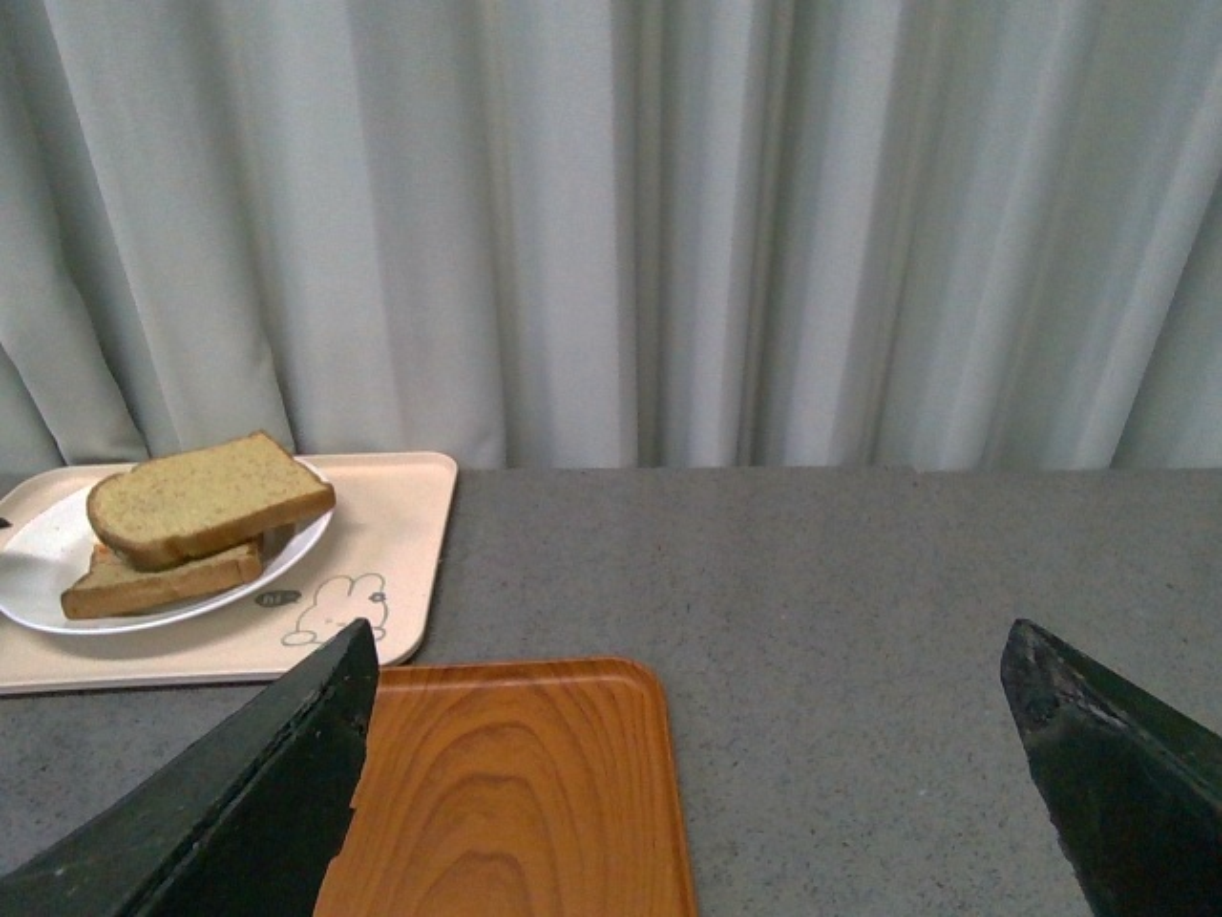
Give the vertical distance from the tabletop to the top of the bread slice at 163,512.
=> Its top is 7.7 cm up.
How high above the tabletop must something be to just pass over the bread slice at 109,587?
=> Its top is 4.8 cm up.
